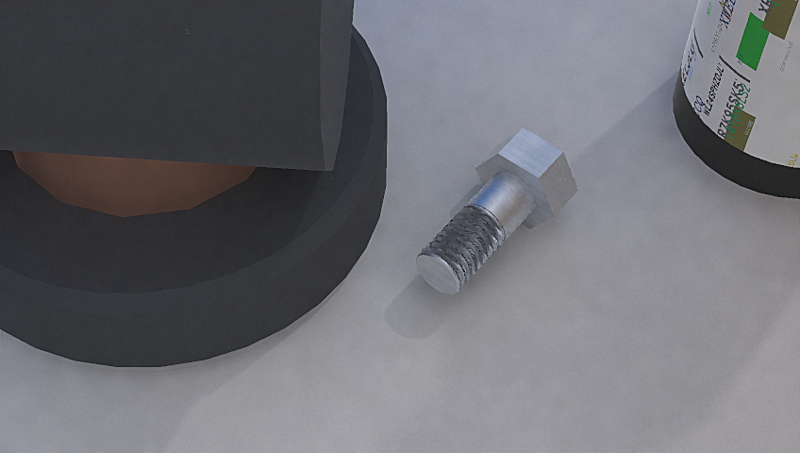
**Can you measure the bolt at (504, 203) to point (541, 363)? Answer in a sentence.**
The 3D distance between the bolt at (504, 203) and point (541, 363) comes to 47 mm.

**distance from camera to the bolt at (504, 203)? Answer in a sentence.**
The camera depth at the bolt at (504, 203) is 377 mm.

**Need depth of point (271, 36) from the camera. Answer in a sentence.**
From the viewpoint of this photo, point (271, 36) is 282 mm away.

**Estimate the distance from the camera to point (5, 210). Answer in a sentence.**
From where the picture was taken, point (5, 210) is about 352 mm away.

**I'd like the distance from the camera to point (514, 371). Answer in a sentence.**
Looking through the camera, point (514, 371) is about 367 mm away.

**Compute the depth of point (17, 353) in camera coordinates. Answer in a sentence.**
The distance between the lens and point (17, 353) is 367 mm.

**Give me the depth of point (693, 54). Answer in a sentence.**
Point (693, 54) appears at a camera distance of 399 mm.

**What's the depth to point (541, 363)? Answer in a sentence.**
Point (541, 363) is at a depth of 368 mm.

